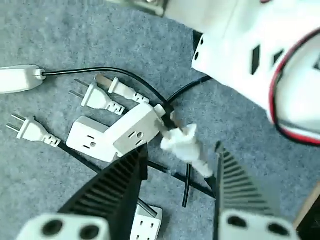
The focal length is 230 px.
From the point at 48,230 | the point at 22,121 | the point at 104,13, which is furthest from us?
the point at 22,121

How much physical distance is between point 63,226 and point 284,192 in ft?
0.746

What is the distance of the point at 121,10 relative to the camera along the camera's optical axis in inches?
7.90

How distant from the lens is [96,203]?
0.088 m

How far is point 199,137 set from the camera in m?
0.226

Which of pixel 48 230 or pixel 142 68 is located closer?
pixel 48 230

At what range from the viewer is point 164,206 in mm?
255

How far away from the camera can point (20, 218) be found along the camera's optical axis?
0.287 m

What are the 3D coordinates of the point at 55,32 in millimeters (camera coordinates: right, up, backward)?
(-99, 84, -213)

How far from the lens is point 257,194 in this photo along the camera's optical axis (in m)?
0.089

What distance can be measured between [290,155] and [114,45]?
19.8 cm

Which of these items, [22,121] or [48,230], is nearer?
[48,230]

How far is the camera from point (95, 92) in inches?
8.78

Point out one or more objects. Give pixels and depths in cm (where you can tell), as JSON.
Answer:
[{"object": "corded white outlet socket", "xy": [134, 131], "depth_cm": 20.4}, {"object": "white plug", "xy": [189, 149]}, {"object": "two-prong plug", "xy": [97, 97], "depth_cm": 22.1}]

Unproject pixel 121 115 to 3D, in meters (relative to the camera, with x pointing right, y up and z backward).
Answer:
(-0.039, 0.006, -0.227)

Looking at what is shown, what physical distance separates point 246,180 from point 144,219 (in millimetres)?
190

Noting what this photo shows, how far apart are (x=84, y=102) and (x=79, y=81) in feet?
0.069

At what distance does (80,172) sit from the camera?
0.839 ft
